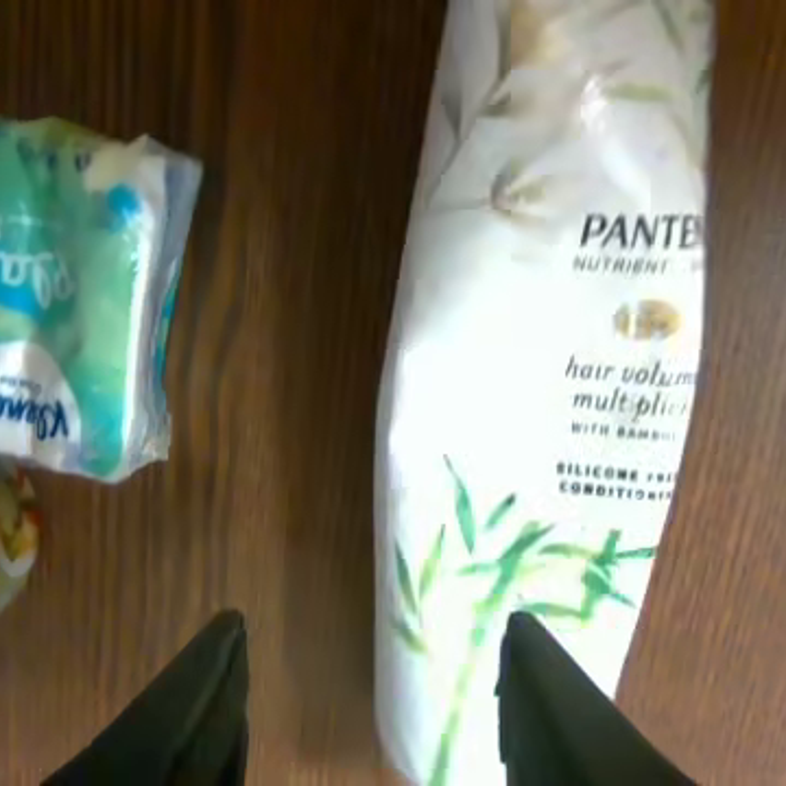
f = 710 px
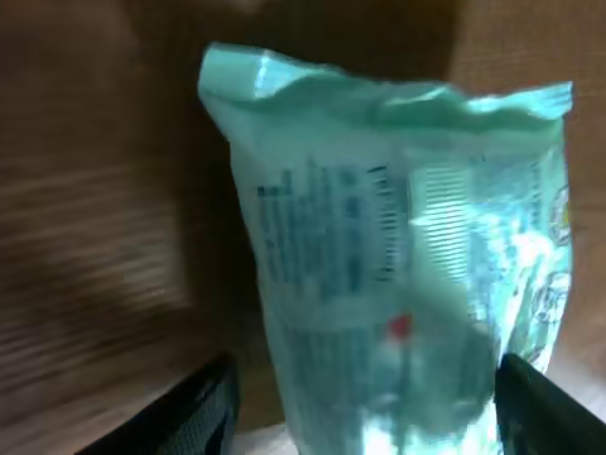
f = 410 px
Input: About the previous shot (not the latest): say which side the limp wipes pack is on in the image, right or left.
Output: Left.
